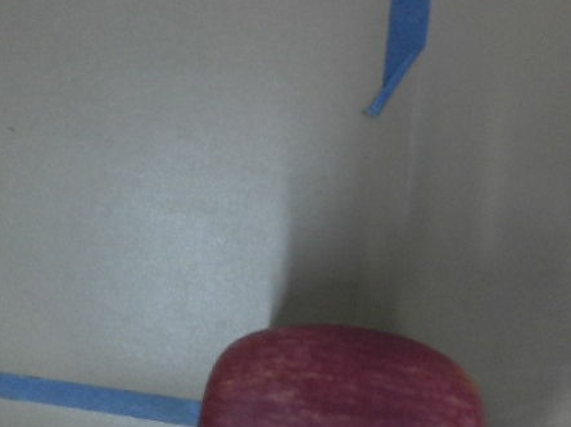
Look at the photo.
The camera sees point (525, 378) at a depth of 169 mm.
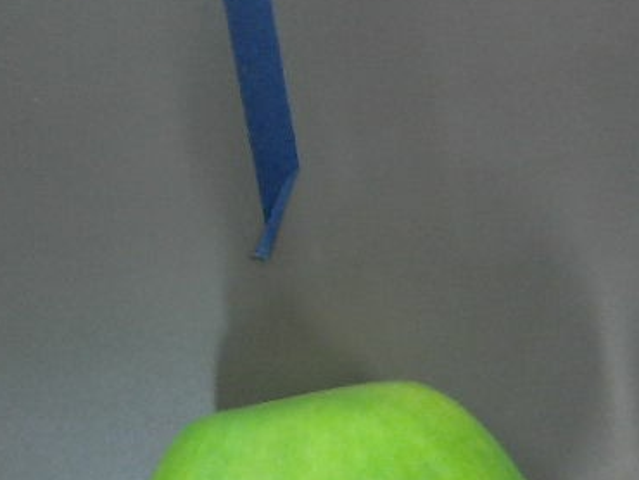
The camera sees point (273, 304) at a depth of 185 mm.
